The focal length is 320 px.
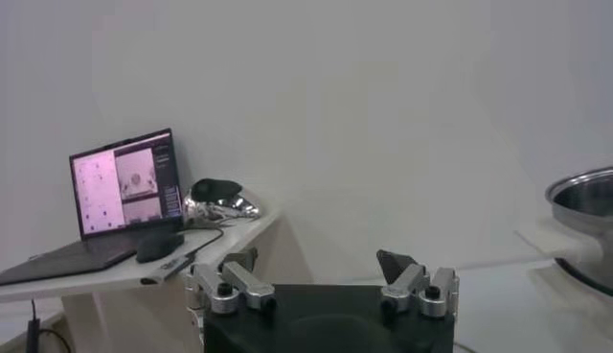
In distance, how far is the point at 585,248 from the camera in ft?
0.954

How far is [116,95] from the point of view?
865 mm

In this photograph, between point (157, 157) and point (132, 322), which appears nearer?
point (157, 157)

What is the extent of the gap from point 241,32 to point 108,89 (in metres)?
0.423

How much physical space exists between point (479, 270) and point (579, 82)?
0.426 meters

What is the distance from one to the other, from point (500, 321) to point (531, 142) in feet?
1.204

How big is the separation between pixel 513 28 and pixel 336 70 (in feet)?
1.189

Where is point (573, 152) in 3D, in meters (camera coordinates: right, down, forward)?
(0.537, -0.050, 0.631)

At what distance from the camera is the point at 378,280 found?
2.458ft

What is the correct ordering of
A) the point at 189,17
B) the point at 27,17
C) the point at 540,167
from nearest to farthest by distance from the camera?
the point at 540,167
the point at 189,17
the point at 27,17

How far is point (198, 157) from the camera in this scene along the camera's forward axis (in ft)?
2.728

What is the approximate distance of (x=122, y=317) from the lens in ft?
3.213

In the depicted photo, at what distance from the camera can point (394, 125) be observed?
2.312 ft

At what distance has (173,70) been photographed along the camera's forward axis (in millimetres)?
812

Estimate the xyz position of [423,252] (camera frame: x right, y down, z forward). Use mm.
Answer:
(269, 173, 730)

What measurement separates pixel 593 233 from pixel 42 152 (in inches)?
50.12

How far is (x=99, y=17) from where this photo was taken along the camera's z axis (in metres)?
0.841

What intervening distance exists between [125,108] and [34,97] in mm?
326

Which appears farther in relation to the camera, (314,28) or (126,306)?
(126,306)

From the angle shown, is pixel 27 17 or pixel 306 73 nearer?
pixel 306 73

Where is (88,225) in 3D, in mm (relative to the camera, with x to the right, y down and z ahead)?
(-624, 136, 888)

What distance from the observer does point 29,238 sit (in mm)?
1020

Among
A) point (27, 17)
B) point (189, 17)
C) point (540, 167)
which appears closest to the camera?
point (540, 167)
